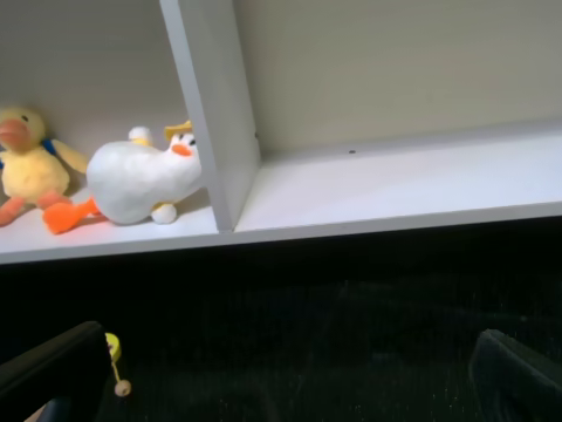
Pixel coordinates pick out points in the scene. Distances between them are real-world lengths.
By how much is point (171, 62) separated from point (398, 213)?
11.71 inches

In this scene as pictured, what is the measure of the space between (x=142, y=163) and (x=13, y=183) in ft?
0.63

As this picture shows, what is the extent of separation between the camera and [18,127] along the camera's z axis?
41.5cm

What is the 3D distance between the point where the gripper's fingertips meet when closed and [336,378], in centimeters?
20.9

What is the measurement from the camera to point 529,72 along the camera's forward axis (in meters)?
0.40

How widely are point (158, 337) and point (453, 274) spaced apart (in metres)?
0.28

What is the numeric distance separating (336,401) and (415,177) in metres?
0.20

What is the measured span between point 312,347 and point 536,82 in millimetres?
368

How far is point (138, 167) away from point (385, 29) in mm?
285

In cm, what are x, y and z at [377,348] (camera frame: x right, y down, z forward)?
(7.7, 10.9, 30.0)

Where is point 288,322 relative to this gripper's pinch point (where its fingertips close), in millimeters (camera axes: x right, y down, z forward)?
(4, 68, 242)

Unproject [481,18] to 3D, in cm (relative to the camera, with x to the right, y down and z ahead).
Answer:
(20.6, -19.7, 38.6)

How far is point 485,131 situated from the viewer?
0.42 metres

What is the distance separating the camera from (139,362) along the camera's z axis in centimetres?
33.0

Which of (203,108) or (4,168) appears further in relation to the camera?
(4,168)

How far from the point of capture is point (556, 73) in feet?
1.32

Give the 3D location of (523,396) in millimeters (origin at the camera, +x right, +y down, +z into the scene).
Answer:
(49, 37, 74)

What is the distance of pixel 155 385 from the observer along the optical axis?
307 millimetres

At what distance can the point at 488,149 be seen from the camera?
0.39 metres

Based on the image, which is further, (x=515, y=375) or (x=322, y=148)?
(x=322, y=148)

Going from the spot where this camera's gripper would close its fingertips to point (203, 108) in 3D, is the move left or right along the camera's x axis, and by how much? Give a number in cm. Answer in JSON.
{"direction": "left", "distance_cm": 5.8}

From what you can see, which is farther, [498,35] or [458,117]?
[458,117]

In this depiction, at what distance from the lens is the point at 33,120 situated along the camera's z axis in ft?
1.43

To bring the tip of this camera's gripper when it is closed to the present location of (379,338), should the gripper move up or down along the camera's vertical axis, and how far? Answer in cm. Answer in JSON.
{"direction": "down", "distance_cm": 7.2}

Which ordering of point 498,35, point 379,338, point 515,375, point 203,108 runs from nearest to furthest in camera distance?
point 515,375 < point 203,108 < point 379,338 < point 498,35

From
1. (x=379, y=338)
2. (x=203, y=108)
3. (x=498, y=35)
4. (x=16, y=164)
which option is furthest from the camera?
(x=16, y=164)

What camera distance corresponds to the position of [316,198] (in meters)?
0.34
